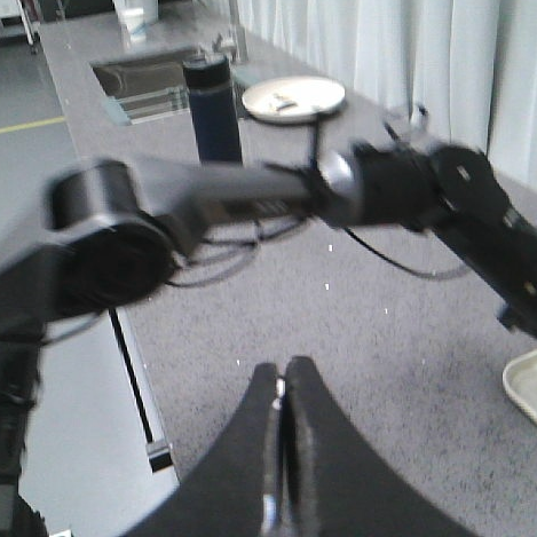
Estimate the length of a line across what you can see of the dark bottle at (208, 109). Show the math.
Real size: about 6.3 cm
Edge pixels: (192, 112), (233, 106)
Apparent size = sqrt((233 - 192)^2 + (112 - 106)^2) = 41 px
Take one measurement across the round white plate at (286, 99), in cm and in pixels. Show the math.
Real size: about 22.7 cm
Edge pixels: (242, 99), (342, 99)
Apparent size = 342 - 242 = 100 px
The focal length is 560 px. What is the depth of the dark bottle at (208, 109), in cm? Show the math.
Distance from the camera = focal length * real size / apparent size = 560 * 6.3 / 41 = 86.0 cm
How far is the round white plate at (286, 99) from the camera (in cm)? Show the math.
Distance from the camera = focal length * real size / apparent size = 560 * 22.7 / 100 = 127.1 cm
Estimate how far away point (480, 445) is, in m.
0.507
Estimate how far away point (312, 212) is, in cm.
40.3
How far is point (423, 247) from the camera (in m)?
0.772
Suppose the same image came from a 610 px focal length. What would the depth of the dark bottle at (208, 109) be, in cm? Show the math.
Distance from the camera = focal length * real size / apparent size = 610 * 6.3 / 41 = 93.7 cm
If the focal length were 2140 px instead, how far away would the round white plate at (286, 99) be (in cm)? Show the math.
Distance from the camera = focal length * real size / apparent size = 2140 * 22.7 / 100 = 485.8 cm
